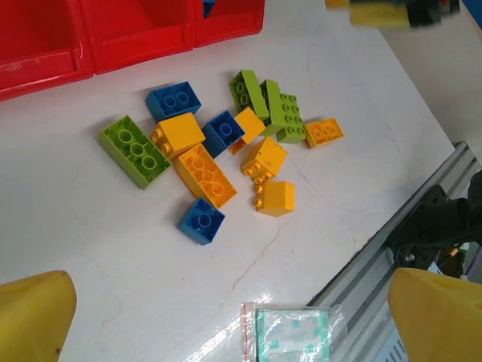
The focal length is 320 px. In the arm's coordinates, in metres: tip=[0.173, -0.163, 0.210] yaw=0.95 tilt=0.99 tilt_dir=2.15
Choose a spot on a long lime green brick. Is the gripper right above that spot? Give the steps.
Long lime green brick: pixel (130, 147)
Going straight down, the gripper lands at: (112, 306)
Gap right in the picture ≈ -0.007 m, after correcting for the viewing angle (in raw pixels, the point is right of the landing spot)
Gap up in the picture ≈ 0.135 m
Picture right, in the arm's axes = (cos(yaw), sin(yaw)) = (cos(0.95), sin(0.95)) = (0.582, 0.813)
Picture up, in the arm's axes = (-sin(yaw), cos(yaw)) = (-0.813, 0.582)
Move = gap right * picture right + gap up * picture up = -0.007 * (0.582, 0.813) + 0.135 * (-0.813, 0.582) = (-0.114, 0.073) m
New position = tip + move = (0.173, -0.163) + (-0.114, 0.073) = (0.059, -0.090) m
Length of the move = sqrt((-0.114)^2 + 0.073^2) = 0.135 m
Lined up (within 0.02 m)? 0.135 >= 0.02, so no
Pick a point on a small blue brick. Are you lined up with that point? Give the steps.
Small blue brick: pixel (201, 223)
Going straight down, the gripper lands at: (112, 306)
Gap right in the picture ≈ 0.069 m
Gap up in the picture ≈ 0.074 m
Picture right, in the arm's axes = (cos(yaw), sin(yaw)) = (cos(0.95), sin(0.95)) = (0.582, 0.813)
Picture up, in the arm's axes = (-sin(yaw), cos(yaw)) = (-0.813, 0.582)
Move = gap right * picture right + gap up * picture up = 0.069 * (0.582, 0.813) + 0.074 * (-0.813, 0.582) = (-0.020, 0.099) m
New position = tip + move = (0.173, -0.163) + (-0.020, 0.099) = (0.153, -0.064) m
Length of the move = sqrt((-0.020)^2 + 0.099^2) = 0.101 m
Lined up (within 0.02 m)? 0.101 >= 0.02, so no
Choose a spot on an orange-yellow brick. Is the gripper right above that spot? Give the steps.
Orange-yellow brick: pixel (199, 171)
Going straight down, the gripper lands at: (112, 306)
Gap right in the picture ≈ 0.062 m
Gap up in the picture ≈ 0.124 m
Picture right, in the arm's axes = (cos(yaw), sin(yaw)) = (cos(0.95), sin(0.95)) = (0.582, 0.813)
Picture up, in the arm's axes = (-sin(yaw), cos(yaw)) = (-0.813, 0.582)
Move = gap right * picture right + gap up * picture up = 0.062 * (0.582, 0.813) + 0.124 * (-0.813, 0.582) = (-0.065, 0.123) m
New position = tip + move = (0.173, -0.163) + (-0.065, 0.123) = (0.108, -0.040) m
Length of the move = sqrt((-0.065)^2 + 0.123^2) = 0.139 m
Lined up (within 0.02 m)? 0.139 >= 0.02, so no
